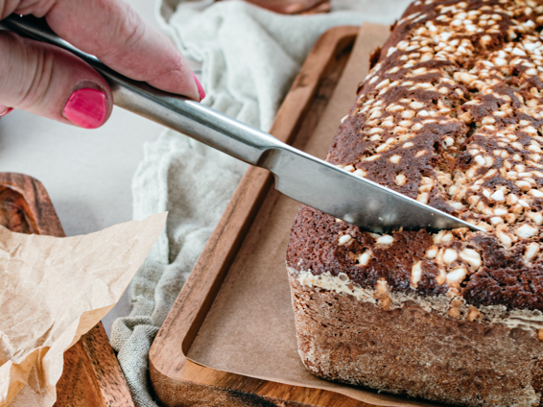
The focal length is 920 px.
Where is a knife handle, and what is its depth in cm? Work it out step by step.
Pixel: (162, 104)
Endpoints: (4, 20), (269, 158)
Size in pixels = √((269 - 4)² + (158 - 20)²) = 299 px
Physical size ≈ 11.2 cm
Distance from the camera = focal length · physical size / size in pixels = 920 · 11.2 / 299 = 34.5 cm
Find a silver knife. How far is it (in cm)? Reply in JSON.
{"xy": [258, 149], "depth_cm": 34.7}
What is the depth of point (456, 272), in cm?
33.7
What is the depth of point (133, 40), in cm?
32.7
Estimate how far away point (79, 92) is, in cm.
33.4
